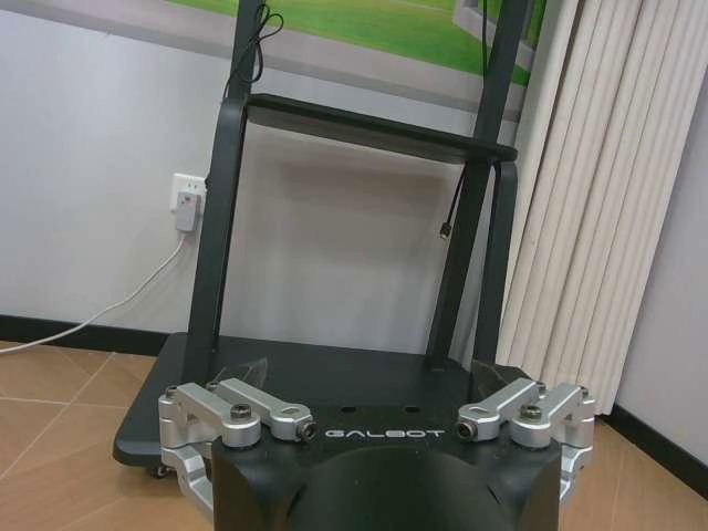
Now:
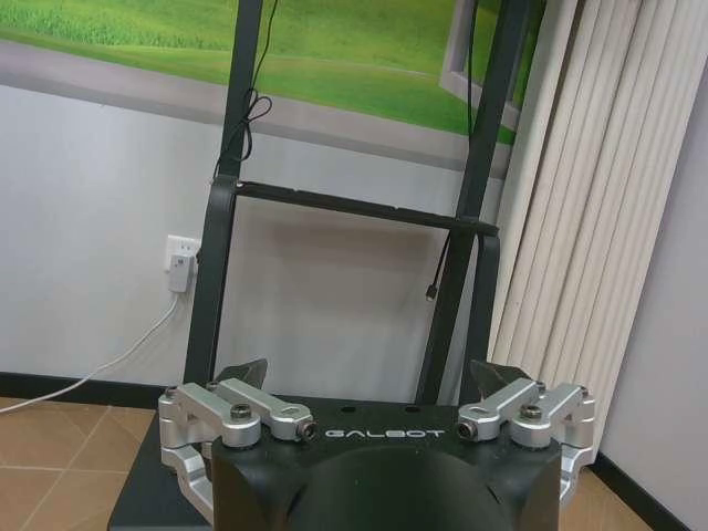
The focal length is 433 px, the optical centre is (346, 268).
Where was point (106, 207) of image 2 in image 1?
[111, 142]
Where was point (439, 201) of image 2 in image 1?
hidden
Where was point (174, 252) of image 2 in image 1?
[180, 190]
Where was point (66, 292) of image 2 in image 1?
[70, 232]
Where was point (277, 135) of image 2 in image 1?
[288, 71]
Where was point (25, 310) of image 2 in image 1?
[28, 250]
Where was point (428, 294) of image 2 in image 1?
[442, 232]
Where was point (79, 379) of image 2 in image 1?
[79, 324]
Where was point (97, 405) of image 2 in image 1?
[101, 351]
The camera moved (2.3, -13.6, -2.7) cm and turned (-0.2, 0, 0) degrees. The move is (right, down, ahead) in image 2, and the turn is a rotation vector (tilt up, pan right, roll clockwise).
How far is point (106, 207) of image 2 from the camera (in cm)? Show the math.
Same point in image 1: (111, 142)
Lens distortion: small
Corrected for the turn = (111, 142) rotated by (0.2, 0, 0) degrees = (111, 140)
Shift in y = 140 - 207 = -67 px
Pixels from centre = 140 - 268 = -128 px
Depth = (focal length * move down - pixels from centre * move ahead) / shift = (433 * (-13.6) - (-128) * (-2.7)) / (-67) = (-5888.8 - 345.6) / (-67) = -6234.4 / (-67) = 93.1 cm
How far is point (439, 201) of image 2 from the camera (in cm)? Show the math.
Same point in image 1: hidden, so can't triangulate
Estimated depth: about 104.1 cm
